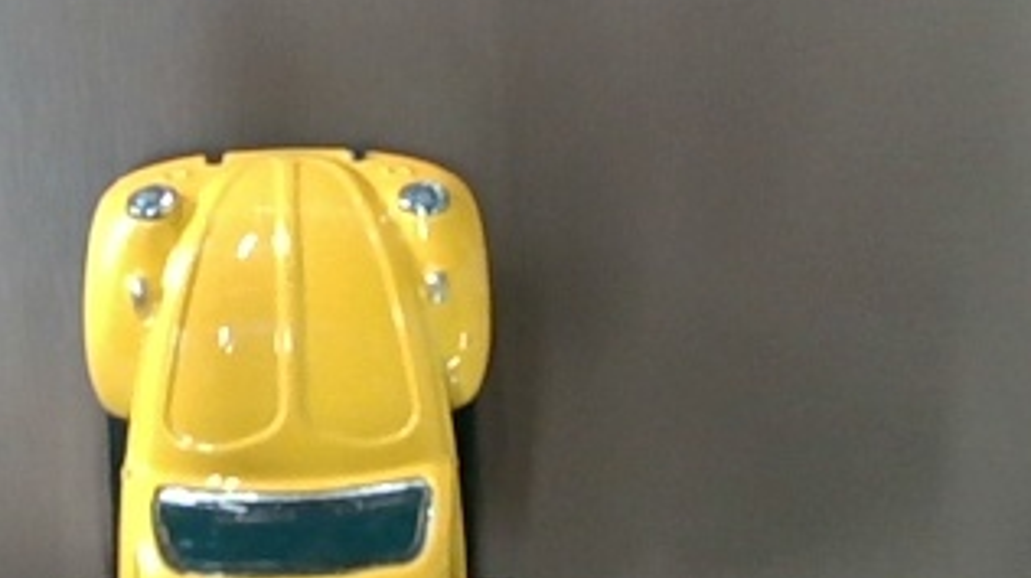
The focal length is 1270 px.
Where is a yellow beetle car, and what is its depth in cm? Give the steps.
Location: (285, 302)
Endpoints: (119, 545), (464, 545)
Span in pixels = 464 - 119 = 345 px
Physical span ≈ 3.5 cm
Depth = focal length × physical span / span in pixels = 1270 × 3.5 / 345 = 12.9 cm
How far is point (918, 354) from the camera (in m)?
0.171
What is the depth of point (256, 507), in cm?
12.6
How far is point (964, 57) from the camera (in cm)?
16.6
